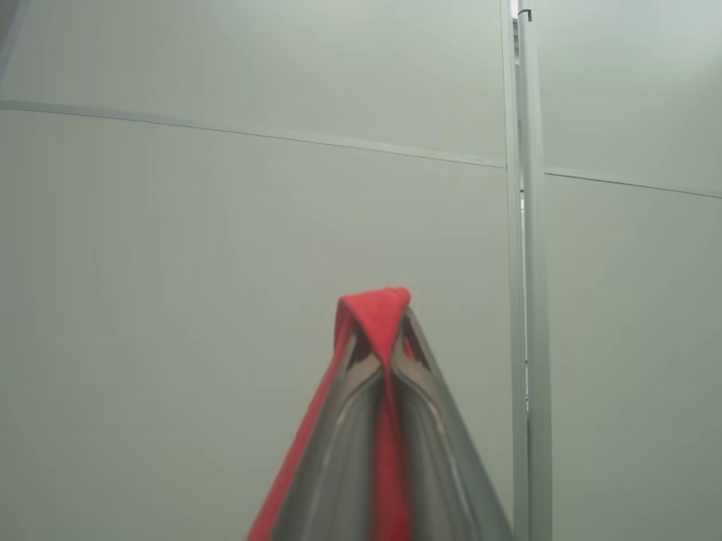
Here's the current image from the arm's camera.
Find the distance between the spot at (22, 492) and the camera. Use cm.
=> around 50.1cm
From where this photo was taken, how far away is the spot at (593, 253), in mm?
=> around 697mm
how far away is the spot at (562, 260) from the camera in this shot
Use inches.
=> around 27.1in
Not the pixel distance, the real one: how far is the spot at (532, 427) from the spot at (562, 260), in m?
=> around 0.320m
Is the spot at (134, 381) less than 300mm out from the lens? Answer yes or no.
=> no
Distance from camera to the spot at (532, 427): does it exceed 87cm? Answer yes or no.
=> no
